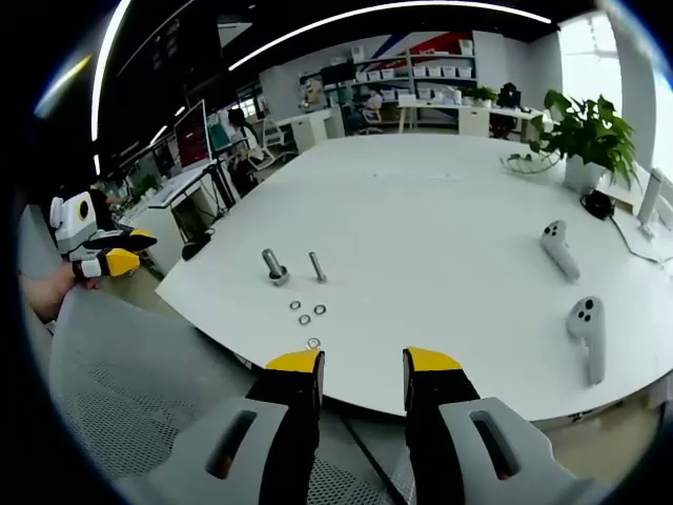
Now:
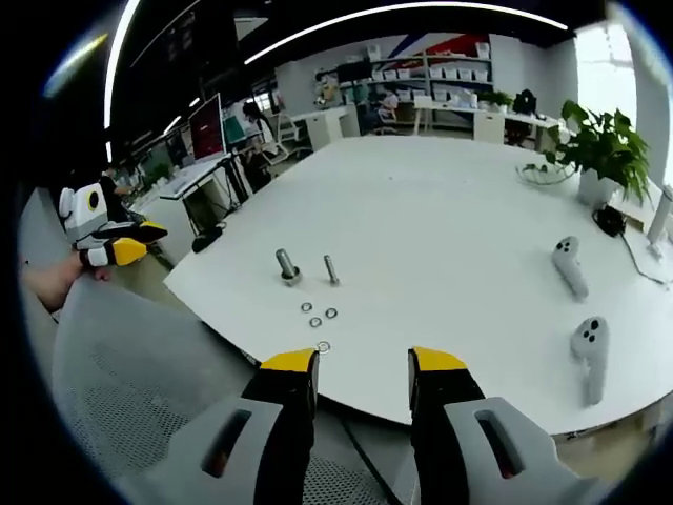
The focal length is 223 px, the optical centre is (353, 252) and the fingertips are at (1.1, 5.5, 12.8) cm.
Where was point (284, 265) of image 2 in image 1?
[271, 265]
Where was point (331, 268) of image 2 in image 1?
[317, 265]
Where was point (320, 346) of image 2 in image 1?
[310, 342]
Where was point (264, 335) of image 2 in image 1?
[256, 337]
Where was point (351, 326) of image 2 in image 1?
[342, 324]
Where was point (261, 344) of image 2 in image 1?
[252, 345]
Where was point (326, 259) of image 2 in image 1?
[311, 256]
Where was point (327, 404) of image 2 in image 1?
[328, 403]
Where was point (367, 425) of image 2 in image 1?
[367, 421]
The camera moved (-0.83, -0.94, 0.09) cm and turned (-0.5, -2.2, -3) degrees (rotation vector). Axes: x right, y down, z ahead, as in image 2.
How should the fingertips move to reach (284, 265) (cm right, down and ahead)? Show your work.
Same point in image 1: (271, 265)
Lens distortion: small
With the camera's turn undone = (271, 265) rotated by (0.5, 2.2, 3) degrees = (280, 259)
Disparity in y = 259 - 265 = -6 px, too small to triangulate
Estimated depth ≈ 35.9 cm
Right of the camera ≈ -11.5 cm
Down from the camera ≈ 2.2 cm
Offset = (right, down, depth) - fingertips = (-11.5, 2.2, 35.9) - (1.1, 5.5, 12.8) = (-12.6, -3.3, 23.1) cm
Would the fingertips close on that exact spot? no
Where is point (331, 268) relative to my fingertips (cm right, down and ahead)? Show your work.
Same point in image 1: (317, 265)
Lens distortion: small
With the camera's turn undone = (317, 265) rotated by (0.5, 2.2, 3) degrees = (325, 261)
Disparity in y = 261 - 268 = -7 px, too small to triangulate
Estimated depth ≈ 34.6 cm
Right of the camera = (x - centre x) · depth / focal length = (331 - 353) · 34.6 / 223 = -3.4 cm
Down from the camera = (y - centre y) · depth / focal length = (268 - 252) · 34.6 / 223 = 2.5 cm
Offset = (right, down, depth) - fingertips = (-3.4, 2.5, 34.6) - (1.1, 5.5, 12.8) = (-4.5, -3.0, 21.8) cm
Would the fingertips close on that exact spot? no
